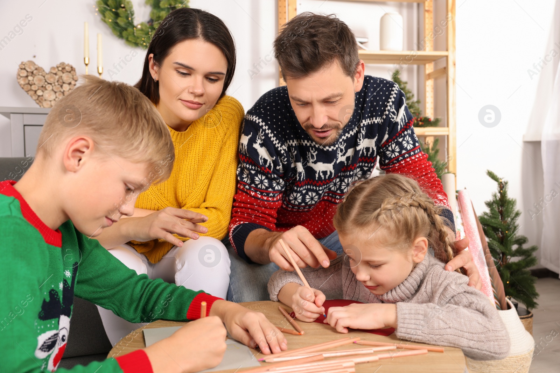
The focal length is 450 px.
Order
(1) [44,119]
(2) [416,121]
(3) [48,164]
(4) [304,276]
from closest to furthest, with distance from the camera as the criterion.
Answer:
(3) [48,164] → (4) [304,276] → (1) [44,119] → (2) [416,121]

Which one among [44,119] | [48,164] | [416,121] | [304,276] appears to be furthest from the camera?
[416,121]

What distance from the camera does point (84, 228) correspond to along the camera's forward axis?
0.74 m

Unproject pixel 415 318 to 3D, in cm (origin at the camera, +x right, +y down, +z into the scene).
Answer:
(24, 24, 81)

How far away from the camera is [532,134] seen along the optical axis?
3.02 meters

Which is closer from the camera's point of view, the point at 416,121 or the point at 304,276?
the point at 304,276

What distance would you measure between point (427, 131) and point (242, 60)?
1.22 metres

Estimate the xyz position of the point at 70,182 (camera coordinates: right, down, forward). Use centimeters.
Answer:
(-33, -1, 71)

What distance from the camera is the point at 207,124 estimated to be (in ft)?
4.82

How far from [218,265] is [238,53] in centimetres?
192

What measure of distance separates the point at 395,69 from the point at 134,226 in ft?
7.67

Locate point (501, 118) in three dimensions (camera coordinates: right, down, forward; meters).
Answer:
(1.49, -0.45, 3.03)

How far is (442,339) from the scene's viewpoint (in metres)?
0.79

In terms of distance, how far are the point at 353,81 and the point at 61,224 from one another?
0.85 m

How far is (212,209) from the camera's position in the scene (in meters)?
1.39

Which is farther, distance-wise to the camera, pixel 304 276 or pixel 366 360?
pixel 304 276

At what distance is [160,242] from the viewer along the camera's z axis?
137 cm

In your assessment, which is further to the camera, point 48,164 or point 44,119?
point 44,119

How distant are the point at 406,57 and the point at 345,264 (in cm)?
206

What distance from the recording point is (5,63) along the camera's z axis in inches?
97.2

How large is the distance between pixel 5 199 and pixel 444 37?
2.89m

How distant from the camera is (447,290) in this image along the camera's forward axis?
90cm

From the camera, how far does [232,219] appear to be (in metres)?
1.44
